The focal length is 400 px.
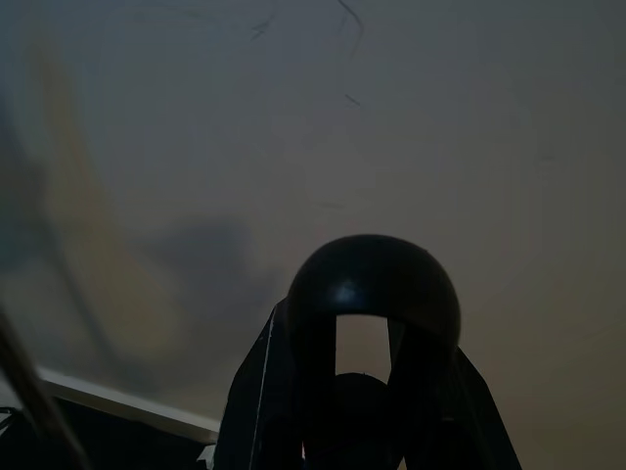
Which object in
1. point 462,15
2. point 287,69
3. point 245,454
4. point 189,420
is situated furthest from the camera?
point 189,420

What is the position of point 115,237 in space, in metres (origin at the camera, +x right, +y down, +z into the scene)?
(-0.192, 0.008, 0.386)

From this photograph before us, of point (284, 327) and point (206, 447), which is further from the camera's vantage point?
point (206, 447)

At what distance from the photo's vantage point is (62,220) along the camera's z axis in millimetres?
401

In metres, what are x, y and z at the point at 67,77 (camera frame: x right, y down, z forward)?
(-0.172, -0.106, 0.278)

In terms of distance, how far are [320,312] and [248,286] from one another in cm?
30.4

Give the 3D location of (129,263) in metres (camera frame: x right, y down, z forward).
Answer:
(-0.188, 0.036, 0.408)

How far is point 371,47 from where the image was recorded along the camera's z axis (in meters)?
0.199

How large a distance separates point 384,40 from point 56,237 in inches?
15.81

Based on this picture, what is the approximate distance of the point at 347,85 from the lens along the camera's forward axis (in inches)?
8.48

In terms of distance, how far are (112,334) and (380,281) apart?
1.882ft

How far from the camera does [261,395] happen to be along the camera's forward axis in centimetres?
7.0

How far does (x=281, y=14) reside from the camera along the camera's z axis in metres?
0.204

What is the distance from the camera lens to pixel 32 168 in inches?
14.22

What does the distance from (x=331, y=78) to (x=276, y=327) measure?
169mm

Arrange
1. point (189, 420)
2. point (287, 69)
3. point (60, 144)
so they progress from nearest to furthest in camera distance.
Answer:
point (287, 69), point (60, 144), point (189, 420)

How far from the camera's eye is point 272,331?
0.082 meters

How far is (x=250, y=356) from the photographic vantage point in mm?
78

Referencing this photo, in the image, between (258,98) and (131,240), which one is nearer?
(258,98)

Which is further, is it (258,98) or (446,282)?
(258,98)

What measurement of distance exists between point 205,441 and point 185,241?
47.3cm

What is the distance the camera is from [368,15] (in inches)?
7.50

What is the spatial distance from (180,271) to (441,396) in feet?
1.139
